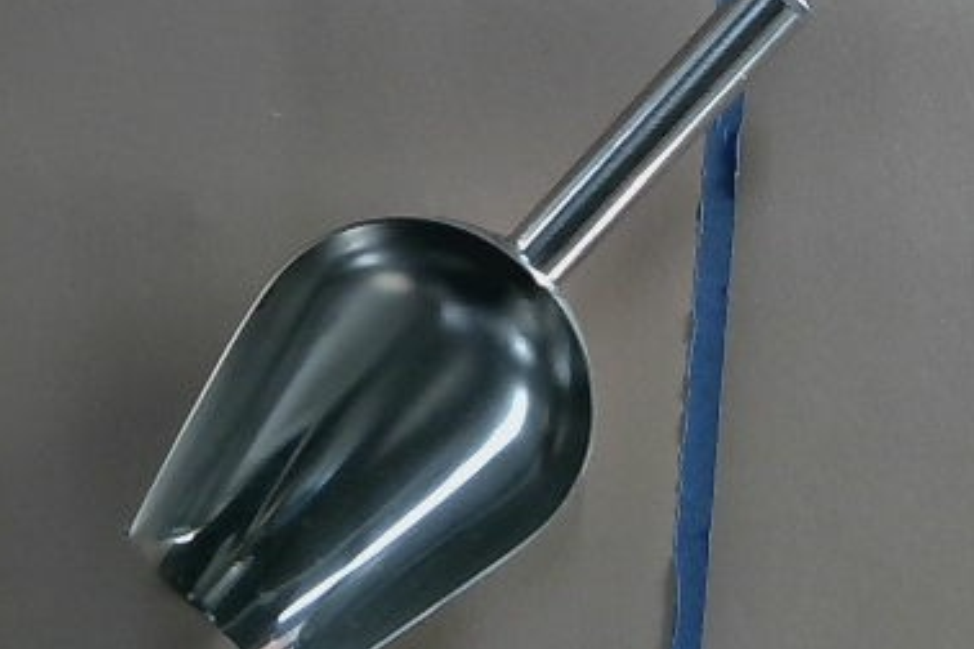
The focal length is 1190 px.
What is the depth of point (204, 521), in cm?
33.6
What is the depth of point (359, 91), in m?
0.360
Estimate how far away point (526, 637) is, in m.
0.354
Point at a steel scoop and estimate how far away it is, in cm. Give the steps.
Location: (387, 441)
Edges: (198, 612), (805, 6)
Size in pixels = √((805 - 198)² + (612 - 6)²) = 858 px
Real size ≈ 23.7 cm
Distance from the camera = focal length · real size / size in pixels = 1190 · 23.7 / 858 = 32.9 cm
